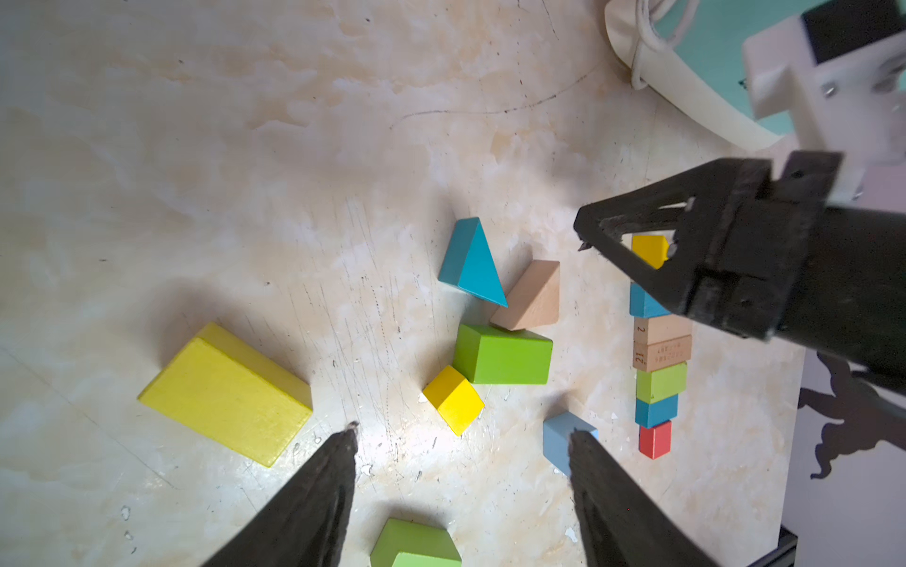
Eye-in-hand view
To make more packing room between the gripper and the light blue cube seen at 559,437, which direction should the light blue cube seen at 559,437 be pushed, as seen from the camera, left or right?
Right
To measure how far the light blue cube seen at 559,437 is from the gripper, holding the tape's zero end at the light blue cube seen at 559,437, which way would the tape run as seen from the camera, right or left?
Left
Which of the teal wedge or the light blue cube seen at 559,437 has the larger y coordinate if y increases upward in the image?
The teal wedge
